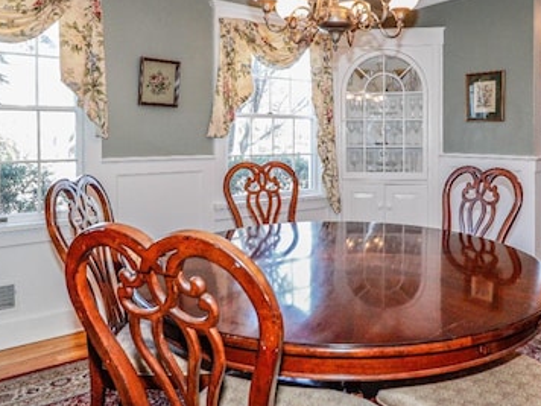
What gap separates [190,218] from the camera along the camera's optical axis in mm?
3741

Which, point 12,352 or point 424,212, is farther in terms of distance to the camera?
point 424,212

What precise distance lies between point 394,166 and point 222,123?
1.58 metres

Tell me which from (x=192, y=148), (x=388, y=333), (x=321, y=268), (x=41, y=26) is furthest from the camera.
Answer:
(x=192, y=148)

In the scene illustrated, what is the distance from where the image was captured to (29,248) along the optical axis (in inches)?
126

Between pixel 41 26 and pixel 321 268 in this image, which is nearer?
pixel 321 268

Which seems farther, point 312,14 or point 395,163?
point 395,163

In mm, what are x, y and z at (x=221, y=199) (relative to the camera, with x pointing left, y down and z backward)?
(356, -29, -3831)

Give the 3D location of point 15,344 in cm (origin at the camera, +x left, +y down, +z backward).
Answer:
(146, 81, -316)

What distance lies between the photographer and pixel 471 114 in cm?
391

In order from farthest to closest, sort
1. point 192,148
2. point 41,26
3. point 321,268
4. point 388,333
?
point 192,148 > point 41,26 > point 321,268 > point 388,333

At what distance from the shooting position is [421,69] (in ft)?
13.8

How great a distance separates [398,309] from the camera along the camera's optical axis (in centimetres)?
136

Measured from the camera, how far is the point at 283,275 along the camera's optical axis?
5.52ft

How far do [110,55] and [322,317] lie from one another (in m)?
2.65

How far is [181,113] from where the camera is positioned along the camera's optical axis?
3.65 meters

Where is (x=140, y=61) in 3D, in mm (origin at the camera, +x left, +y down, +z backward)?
(855, -945, -3431)

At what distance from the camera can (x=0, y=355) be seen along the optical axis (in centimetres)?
304

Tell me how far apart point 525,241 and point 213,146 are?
242cm

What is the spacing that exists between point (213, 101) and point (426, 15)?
2.02 m

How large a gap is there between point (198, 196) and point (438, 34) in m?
2.39

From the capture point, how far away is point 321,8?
2.04 meters

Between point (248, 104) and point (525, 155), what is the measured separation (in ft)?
6.98
